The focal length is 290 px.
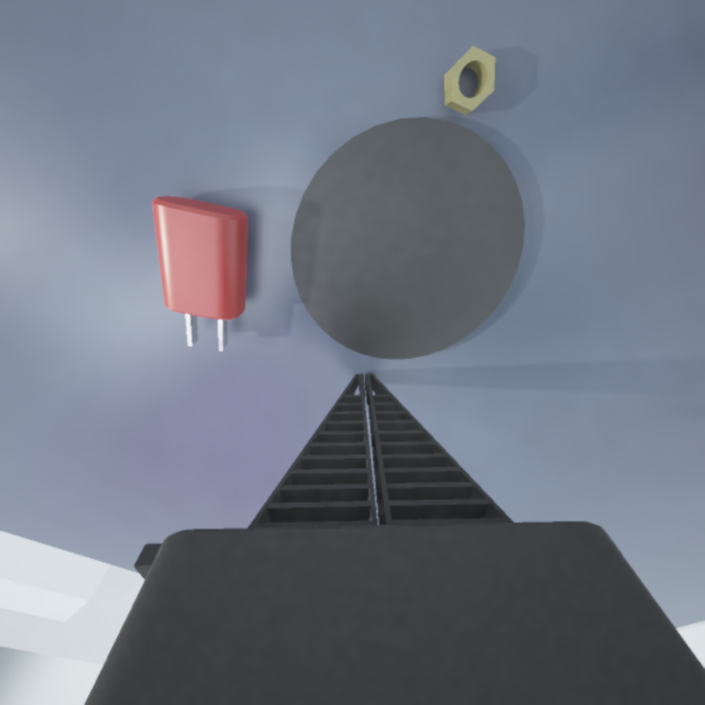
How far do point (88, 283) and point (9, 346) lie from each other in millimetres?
59

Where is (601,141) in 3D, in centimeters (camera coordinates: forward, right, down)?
(10.1, 8.6, -7.3)

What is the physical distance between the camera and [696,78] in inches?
3.67

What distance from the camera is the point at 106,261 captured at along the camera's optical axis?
0.12 m

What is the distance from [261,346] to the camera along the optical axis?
0.14 metres

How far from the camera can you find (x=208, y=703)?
0.142 feet

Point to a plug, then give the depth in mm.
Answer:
(202,261), 101 mm

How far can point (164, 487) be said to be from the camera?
194 mm

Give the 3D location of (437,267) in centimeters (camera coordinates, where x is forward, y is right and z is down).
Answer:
(11.8, 3.4, -3.4)

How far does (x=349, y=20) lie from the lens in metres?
0.09

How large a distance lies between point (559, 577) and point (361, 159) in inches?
4.84

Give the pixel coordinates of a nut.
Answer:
(484, 77)

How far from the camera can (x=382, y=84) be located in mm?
92

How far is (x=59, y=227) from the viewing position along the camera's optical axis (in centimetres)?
11.2

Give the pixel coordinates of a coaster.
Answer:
[407, 238]
